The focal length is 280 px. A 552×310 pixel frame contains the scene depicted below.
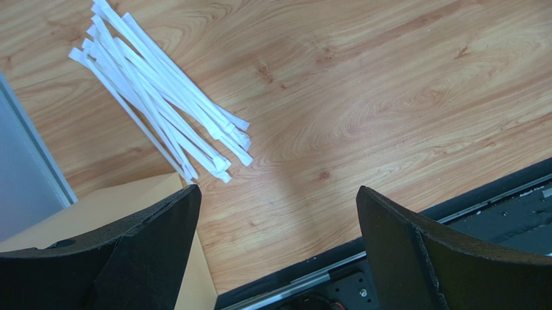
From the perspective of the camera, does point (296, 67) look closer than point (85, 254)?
No

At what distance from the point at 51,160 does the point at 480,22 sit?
642 mm

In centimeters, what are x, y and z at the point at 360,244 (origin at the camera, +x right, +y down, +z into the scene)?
(12.8, 13.8, 44.2)

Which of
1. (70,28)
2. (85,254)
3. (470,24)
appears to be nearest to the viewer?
(85,254)

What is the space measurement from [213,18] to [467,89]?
37.4cm

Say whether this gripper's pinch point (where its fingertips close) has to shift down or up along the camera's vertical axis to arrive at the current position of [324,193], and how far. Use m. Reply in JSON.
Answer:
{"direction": "down", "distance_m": 0.035}

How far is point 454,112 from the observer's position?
410 mm

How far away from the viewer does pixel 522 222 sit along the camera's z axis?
1.455 feet

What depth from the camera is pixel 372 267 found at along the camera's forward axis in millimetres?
124

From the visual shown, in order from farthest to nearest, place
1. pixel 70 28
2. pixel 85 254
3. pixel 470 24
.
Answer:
pixel 470 24 → pixel 70 28 → pixel 85 254

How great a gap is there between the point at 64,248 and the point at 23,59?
44.5 cm

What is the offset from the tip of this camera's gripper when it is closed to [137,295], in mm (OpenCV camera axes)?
(-42, 23, -66)

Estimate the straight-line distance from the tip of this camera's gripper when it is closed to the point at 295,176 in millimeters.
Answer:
267

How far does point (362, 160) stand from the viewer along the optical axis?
416mm

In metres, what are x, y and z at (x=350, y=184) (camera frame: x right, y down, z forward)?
(0.106, 0.040, 0.422)

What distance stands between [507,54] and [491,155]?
0.487 ft

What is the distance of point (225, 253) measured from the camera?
0.43m

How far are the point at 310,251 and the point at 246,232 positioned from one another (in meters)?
0.10

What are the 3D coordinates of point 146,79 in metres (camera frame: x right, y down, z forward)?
(-0.180, -0.105, 0.375)

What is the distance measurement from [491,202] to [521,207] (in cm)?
4.8

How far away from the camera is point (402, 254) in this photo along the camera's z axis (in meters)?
0.09

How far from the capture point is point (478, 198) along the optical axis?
0.44 meters

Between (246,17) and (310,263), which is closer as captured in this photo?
(246,17)

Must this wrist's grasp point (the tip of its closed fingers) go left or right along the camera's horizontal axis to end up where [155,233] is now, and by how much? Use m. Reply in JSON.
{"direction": "left", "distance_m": 0.042}

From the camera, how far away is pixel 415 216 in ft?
0.33

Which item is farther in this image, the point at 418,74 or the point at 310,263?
the point at 310,263

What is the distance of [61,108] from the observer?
0.38 m
